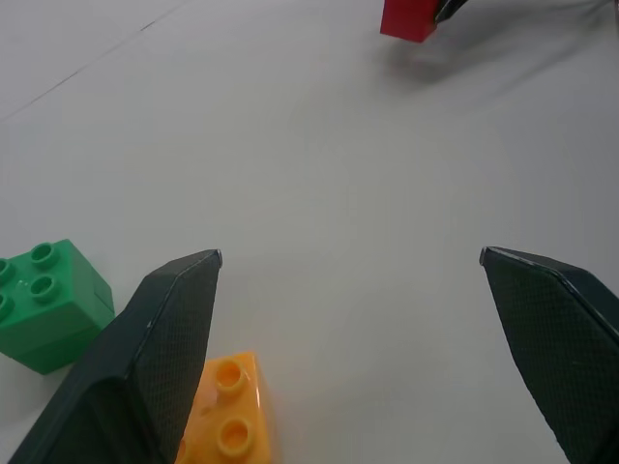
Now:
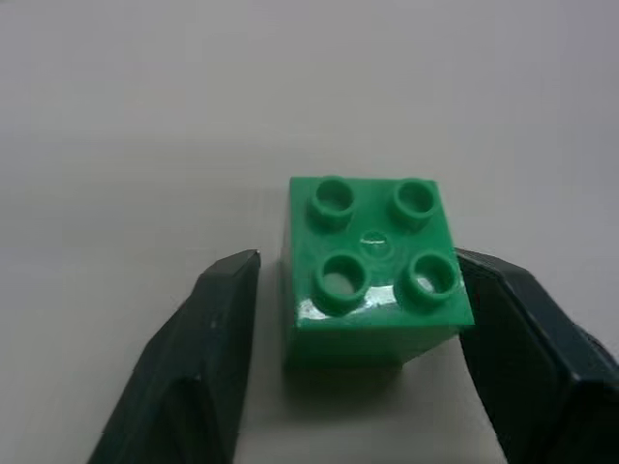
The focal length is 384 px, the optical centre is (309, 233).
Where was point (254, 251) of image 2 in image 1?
on the gripper
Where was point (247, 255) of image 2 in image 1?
on the gripper
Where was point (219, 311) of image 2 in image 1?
on the gripper
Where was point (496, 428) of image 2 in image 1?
on the gripper
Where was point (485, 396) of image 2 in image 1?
on the gripper
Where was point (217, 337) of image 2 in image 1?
on the gripper
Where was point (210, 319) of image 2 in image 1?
on the gripper
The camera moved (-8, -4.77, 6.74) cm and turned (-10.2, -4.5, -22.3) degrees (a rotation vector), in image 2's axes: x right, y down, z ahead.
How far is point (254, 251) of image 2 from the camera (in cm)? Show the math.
In image 1: it moves with the camera, so can't triangulate
Depth by eye ≈ 9.6 cm
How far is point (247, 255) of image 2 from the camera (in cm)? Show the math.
In image 1: it moves with the camera, so can't triangulate
Depth by eye ≈ 9.1 cm
